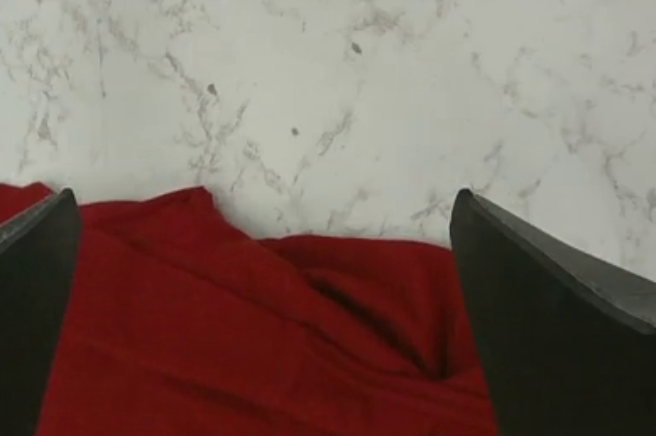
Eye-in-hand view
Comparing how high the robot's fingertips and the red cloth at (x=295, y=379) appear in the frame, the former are higher.
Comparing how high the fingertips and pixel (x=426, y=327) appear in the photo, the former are higher.
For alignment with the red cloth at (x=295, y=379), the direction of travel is right.
